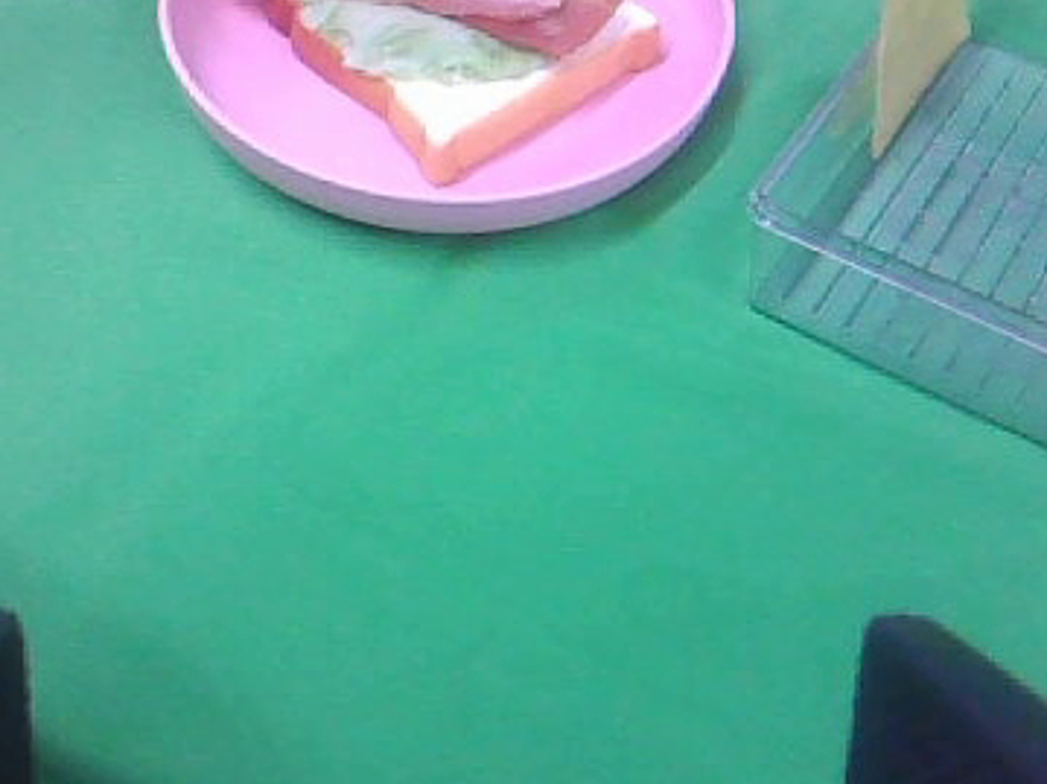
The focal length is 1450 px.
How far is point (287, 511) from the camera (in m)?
0.41
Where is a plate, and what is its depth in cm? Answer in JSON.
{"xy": [310, 141], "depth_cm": 50.4}
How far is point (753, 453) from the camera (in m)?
0.43
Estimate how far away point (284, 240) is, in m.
0.48
